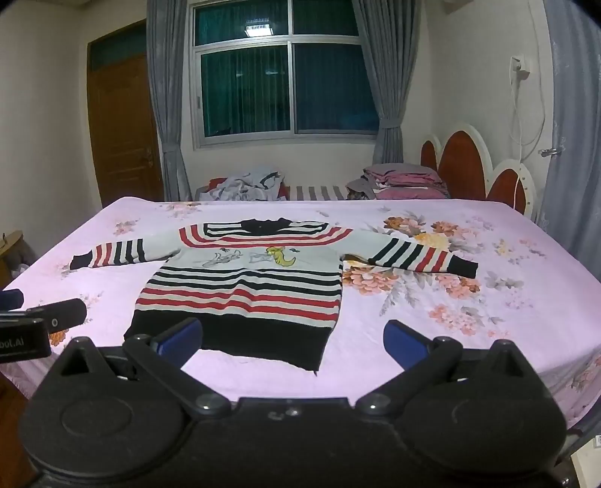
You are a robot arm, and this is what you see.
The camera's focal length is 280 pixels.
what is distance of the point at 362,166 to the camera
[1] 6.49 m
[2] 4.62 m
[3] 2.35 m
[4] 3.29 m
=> [3] 2.35 m
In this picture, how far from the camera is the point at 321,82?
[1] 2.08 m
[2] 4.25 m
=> [1] 2.08 m
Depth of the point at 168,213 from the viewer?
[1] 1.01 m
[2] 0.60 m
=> [1] 1.01 m
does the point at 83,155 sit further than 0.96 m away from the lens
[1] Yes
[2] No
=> [1] Yes
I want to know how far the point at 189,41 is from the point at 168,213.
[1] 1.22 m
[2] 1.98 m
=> [2] 1.98 m
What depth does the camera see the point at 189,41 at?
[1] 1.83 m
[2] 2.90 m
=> [1] 1.83 m
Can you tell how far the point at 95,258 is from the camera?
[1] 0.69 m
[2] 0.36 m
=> [1] 0.69 m
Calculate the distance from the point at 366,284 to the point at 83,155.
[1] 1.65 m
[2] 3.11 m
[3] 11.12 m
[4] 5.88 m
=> [2] 3.11 m
